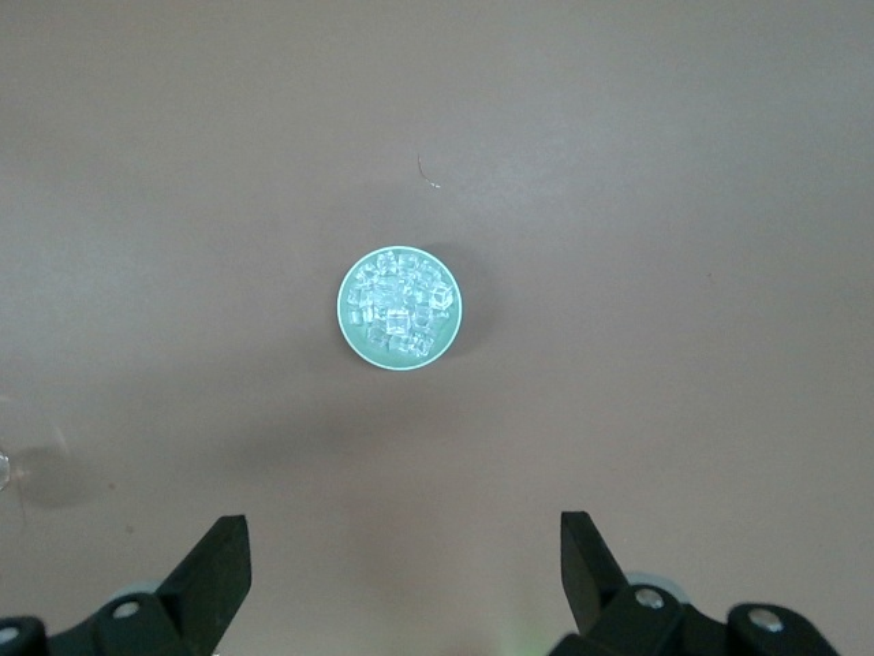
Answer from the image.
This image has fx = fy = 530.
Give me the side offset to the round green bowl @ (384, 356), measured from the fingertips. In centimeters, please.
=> Left: 4.8 cm.
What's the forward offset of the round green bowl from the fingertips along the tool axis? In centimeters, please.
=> Around 43.2 cm.
